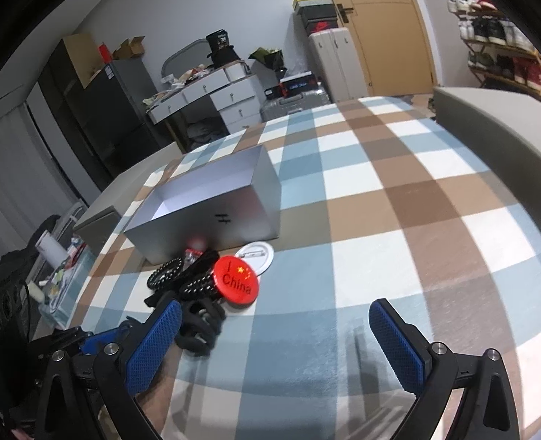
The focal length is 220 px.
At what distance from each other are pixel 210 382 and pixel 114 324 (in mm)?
175

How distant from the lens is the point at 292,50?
5.128 feet

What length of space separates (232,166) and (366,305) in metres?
0.215

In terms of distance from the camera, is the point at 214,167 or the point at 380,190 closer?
the point at 380,190

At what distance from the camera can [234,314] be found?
0.552 feet

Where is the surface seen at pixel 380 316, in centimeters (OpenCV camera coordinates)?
(5.1, 4.4, 8.8)

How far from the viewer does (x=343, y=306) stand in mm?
140

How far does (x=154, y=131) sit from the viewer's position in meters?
1.769

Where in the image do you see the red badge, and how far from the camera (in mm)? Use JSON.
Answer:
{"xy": [236, 281], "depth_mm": 166}

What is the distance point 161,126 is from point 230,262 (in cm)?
215.7

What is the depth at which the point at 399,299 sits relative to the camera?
0.126 meters

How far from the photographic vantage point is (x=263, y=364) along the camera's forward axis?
5.02 inches

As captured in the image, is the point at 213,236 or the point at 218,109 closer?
the point at 213,236

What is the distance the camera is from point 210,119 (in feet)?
6.293

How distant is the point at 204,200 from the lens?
0.193m

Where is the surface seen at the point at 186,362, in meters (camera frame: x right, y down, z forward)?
(-0.069, 0.114, 0.145)

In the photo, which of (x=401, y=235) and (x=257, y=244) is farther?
(x=257, y=244)

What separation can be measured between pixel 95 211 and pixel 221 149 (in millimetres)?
438
